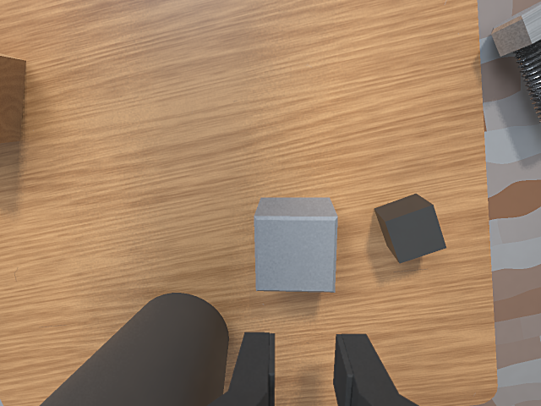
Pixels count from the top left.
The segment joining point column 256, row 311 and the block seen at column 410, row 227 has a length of 0.084 meters.
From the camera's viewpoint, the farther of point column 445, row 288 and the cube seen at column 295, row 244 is point column 445, row 288.
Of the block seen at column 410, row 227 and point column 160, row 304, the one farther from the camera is point column 160, row 304.
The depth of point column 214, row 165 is 0.153 meters.
